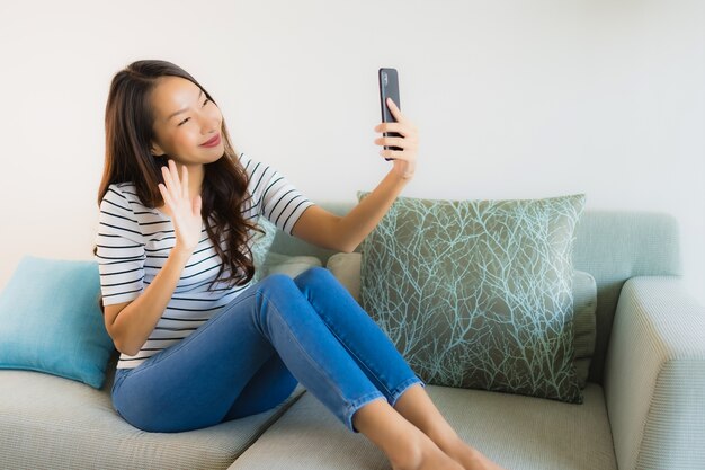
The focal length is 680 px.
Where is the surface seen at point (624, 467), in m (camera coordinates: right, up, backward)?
(0.50, -0.43, -1.26)

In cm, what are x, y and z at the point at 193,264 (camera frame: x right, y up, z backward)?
(-35, -7, -151)

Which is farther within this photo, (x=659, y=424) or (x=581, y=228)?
(x=581, y=228)

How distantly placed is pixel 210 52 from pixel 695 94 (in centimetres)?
146

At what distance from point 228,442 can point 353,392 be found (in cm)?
35

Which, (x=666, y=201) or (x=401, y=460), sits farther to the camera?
(x=666, y=201)

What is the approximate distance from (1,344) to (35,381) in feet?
0.49

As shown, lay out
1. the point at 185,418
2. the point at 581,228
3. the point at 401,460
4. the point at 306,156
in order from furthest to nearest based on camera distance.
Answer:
the point at 306,156, the point at 581,228, the point at 185,418, the point at 401,460

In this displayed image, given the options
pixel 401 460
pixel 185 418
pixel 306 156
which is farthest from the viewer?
pixel 306 156

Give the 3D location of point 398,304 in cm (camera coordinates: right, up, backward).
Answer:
(11, -17, -166)

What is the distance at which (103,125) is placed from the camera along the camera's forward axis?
2438 mm

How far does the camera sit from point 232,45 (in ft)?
7.22

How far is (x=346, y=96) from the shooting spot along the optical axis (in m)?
2.10

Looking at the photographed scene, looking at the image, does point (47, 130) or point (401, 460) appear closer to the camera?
point (401, 460)

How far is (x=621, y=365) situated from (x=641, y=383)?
0.71 feet

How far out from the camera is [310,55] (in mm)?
2111

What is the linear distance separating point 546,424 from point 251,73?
4.60 ft

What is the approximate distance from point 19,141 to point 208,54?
874mm

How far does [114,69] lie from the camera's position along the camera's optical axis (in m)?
2.38

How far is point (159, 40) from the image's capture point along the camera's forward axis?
2297 mm

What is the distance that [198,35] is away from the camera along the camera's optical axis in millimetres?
2238

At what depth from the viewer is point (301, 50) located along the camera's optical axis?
2119 millimetres

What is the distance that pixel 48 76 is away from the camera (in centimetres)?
245
